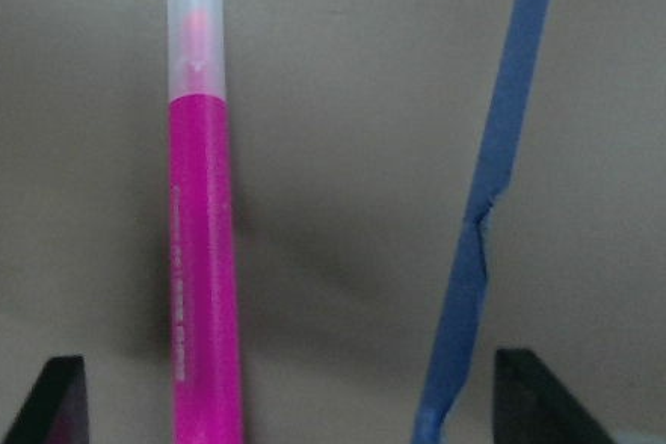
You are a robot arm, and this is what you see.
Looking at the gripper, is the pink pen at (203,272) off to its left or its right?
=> It's left for the pink pen at (203,272).
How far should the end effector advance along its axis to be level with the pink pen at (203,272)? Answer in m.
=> Around 0.012 meters forward.
